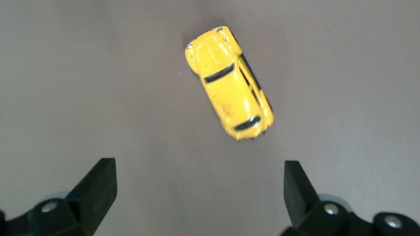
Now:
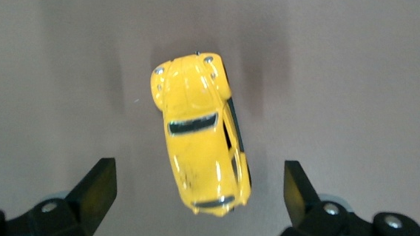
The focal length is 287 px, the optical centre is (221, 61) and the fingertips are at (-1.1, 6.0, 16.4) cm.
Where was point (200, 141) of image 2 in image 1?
[226, 82]
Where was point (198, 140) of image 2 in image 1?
[225, 82]
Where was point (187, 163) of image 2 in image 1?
[222, 99]
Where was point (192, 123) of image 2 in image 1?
[219, 73]
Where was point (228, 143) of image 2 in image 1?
[247, 81]
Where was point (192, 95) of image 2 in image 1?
[215, 56]
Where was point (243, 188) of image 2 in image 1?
[266, 112]
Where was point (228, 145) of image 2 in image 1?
[246, 82]
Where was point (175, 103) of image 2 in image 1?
[205, 64]
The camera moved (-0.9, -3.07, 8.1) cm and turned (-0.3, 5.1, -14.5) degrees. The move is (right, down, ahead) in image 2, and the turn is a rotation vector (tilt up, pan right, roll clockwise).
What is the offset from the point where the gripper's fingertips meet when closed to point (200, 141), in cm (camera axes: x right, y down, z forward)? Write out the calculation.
Match in image 1: (226, 82)
Lens distortion: small
Without the rotation = (226, 82) rotated by (0.3, -5.1, 14.5) degrees = (195, 78)
Disparity in y = 78 − 141 = -63 px
Pixels from centre = 78 − 61 = 17 px
Depth = (focal length × move down − pixels from centre × move ahead) / disparity = (287 × (-3.07) − 17 × 8.1) / (-63) = (-881.09 − 137.7) / (-63) = -1018.79 / (-63) = 16.2 cm
Right of the camera = (x − centre x) × depth / focal length = (200 − 221) × 16.2 / 287 = -1.2 cm
Down from the camera = (y − centre y) × depth / focal length = (141 − 61) × 16.2 / 287 = 4.5 cm
From the fingertips = (right, down, depth) − fingertips = (-1.2, 4.5, 16.2) − (-1.1, 6.0, 16.4) = (-0.1, -1.5, -0.2) cm
Between the fingers? maybe
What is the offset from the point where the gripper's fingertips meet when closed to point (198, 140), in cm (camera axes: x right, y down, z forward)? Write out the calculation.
Match in image 1: (225, 82)
Lens distortion: small
Without the rotation = (225, 82) rotated by (0.3, -5.1, 14.5) degrees = (194, 78)
Disparity in y = 78 − 140 = -62 px
Pixels from centre = 78 − 61 = 17 px
Depth = (focal length × move down − pixels from centre × move ahead) / disparity = (287 × (-3.07) − 17 × 8.1) / (-62) = (-881.09 − 137.7) / (-62) = -1018.79 / (-62) = 16.4 cm
Right of the camera = (x − centre x) × depth / focal length = (198 − 221) × 16.4 / 287 = -1.3 cm
Down from the camera = (y − centre y) × depth / focal length = (140 − 61) × 16.4 / 287 = 4.5 cm
From the fingertips = (right, down, depth) − fingertips = (-1.3, 4.5, 16.4) − (-1.1, 6.0, 16.4) = (-0.2, -1.5, 0.0) cm
Between the fingers? maybe
